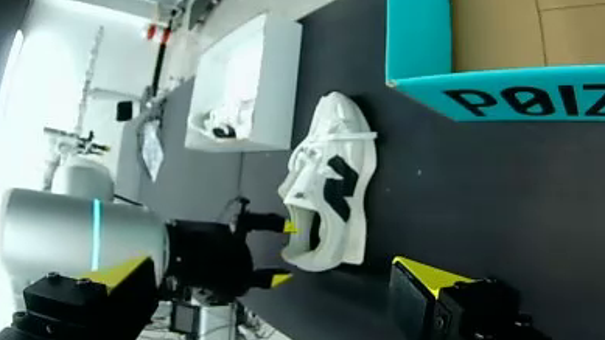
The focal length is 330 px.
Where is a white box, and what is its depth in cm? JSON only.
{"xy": [232, 69], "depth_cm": 97.4}
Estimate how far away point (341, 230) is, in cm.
46.8
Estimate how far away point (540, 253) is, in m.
0.269
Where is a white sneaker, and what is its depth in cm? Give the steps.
Location: (332, 165)
Edge pixels: (315, 270), (338, 93)
Apparent span = sqrt((338 - 315)**2 + (270 - 93)**2) = 178 px
Physical span ~ 27.3 cm
Distance from the camera = focal length * physical span / apparent span = 330 * 27.3 / 178 = 50.6 cm
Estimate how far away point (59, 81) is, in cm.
405.8
